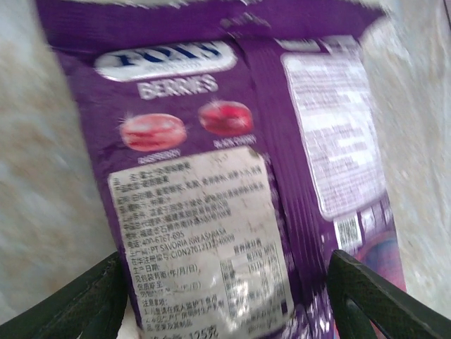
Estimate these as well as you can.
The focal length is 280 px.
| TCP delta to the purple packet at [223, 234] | 0.002 m to the left, 0.019 m up, 0.006 m back. |
